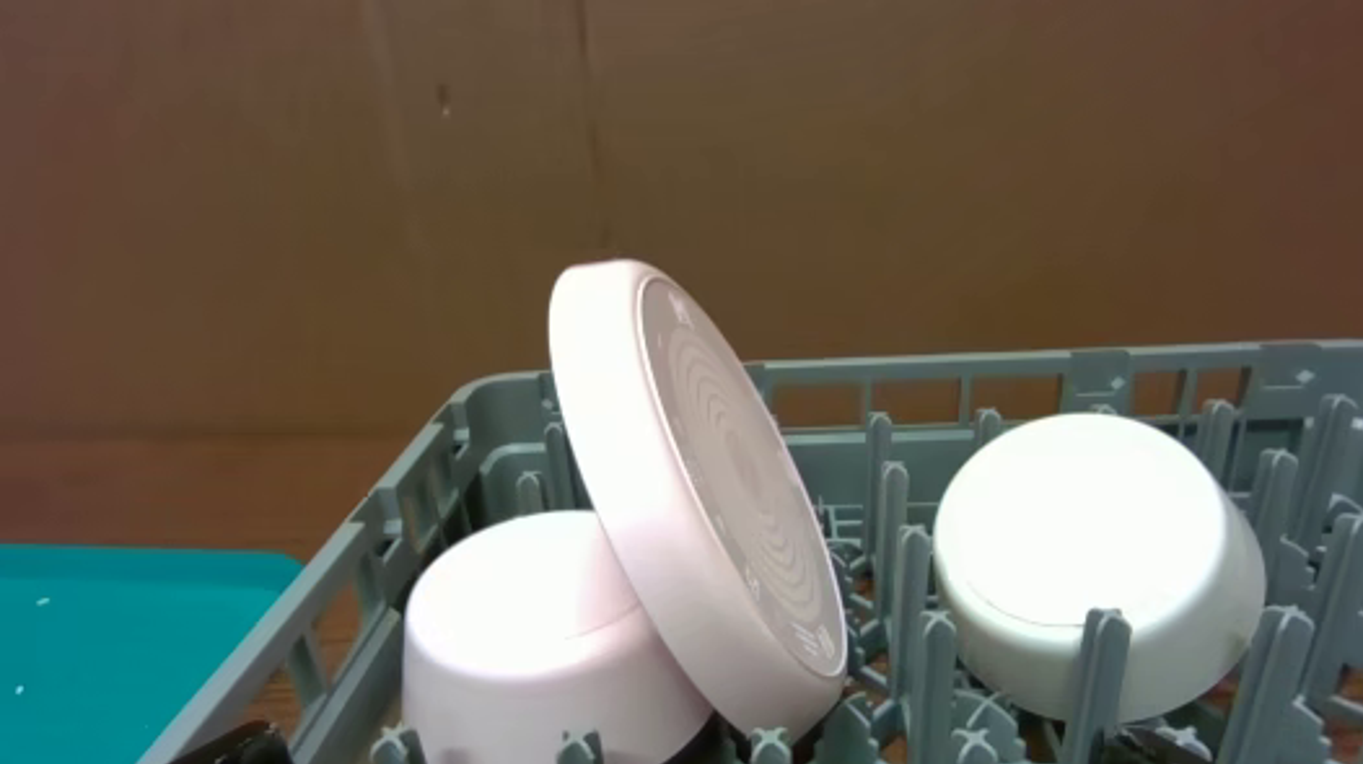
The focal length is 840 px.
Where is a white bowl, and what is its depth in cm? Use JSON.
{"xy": [1089, 519], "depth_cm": 29.4}
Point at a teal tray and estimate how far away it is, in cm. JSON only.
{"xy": [45, 646], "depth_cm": 43.6}
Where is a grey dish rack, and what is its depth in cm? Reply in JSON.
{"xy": [1353, 436], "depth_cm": 42.1}
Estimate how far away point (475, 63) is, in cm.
55.2
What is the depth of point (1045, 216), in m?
0.55
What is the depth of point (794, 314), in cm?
59.8
